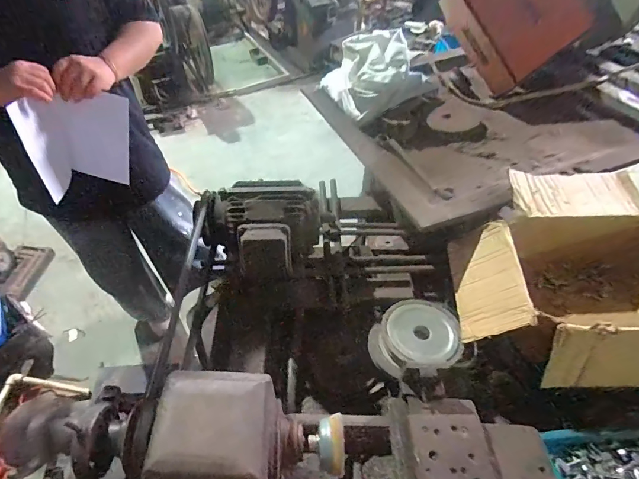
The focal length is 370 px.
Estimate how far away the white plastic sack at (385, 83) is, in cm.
108.6
